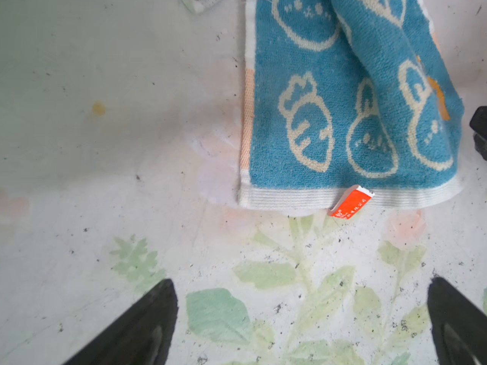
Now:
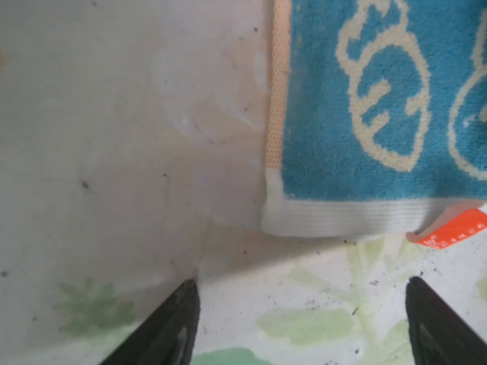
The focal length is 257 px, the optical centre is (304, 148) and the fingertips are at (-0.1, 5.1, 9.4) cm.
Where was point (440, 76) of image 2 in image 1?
[337, 118]
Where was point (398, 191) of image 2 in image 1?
[318, 183]
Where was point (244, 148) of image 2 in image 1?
[227, 158]
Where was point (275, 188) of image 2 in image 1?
[245, 181]
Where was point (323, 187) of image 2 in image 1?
[274, 180]
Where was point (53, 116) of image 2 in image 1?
[126, 140]
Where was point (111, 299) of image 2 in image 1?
[144, 249]
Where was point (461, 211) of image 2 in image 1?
[350, 191]
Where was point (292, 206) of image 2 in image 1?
[255, 191]
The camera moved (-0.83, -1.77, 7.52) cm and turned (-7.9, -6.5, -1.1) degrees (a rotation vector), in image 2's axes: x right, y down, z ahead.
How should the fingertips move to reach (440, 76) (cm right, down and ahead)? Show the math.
In image 1: (337, 118)
Lens distortion: small
Without the rotation = (337, 118) rotated by (7.9, 6.5, 1.1) degrees = (369, 81)
Parallax in x = 369 − 440 = -71 px
Pixels from centre = 369 − 304 = 65 px
Depth = (focal length × move right − pixels from centre × move ahead) ÷ parallax = (257 × (-0.83) − 65 × 7.52) ÷ (-71) = (-213.31 − 488.8) ÷ (-71) = -702.11 ÷ (-71) = 9.9 cm
Right of the camera ≈ 5.3 cm
Down from the camera ≈ -2.6 cm
From the fingertips = (right, down, depth) − fingertips = (5.3, -2.6, 9.9) − (-0.1, 5.1, 9.4) = (5.4, -7.7, 0.5) cm
Would the fingertips close on that exact spot? no
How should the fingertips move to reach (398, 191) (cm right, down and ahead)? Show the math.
In image 1: (318, 183)
Lens distortion: small
Without the rotation = (318, 183) rotated by (7.9, 6.5, 1.1) degrees = (347, 148)
Parallax in x = 347 − 398 = -51 px
Pixels from centre = 347 − 304 = 43 px
Depth = (focal length × move right − pixels from centre × move ahead) ÷ parallax = (257 × (-0.83) − 43 × 7.52) ÷ (-51) = (-213.31 − 323.36) ÷ (-51) = -536.67 ÷ (-51) = 10.5 cm
Right of the camera ≈ 3.9 cm
Down from the camera ≈ 1.6 cm
From the fingertips = (right, down, depth) − fingertips = (3.9, 1.6, 10.5) − (-0.1, 5.1, 9.4) = (4.0, -3.5, 1.1) cm
Would the fingertips close on that exact spot? no
